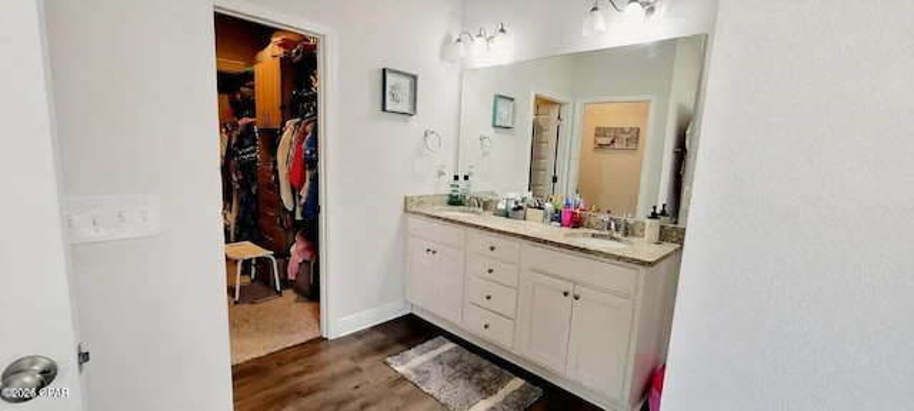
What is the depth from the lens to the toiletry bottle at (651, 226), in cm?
208.6
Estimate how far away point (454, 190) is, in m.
3.113
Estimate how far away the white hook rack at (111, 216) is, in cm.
101.6
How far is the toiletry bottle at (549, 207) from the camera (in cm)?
255.9
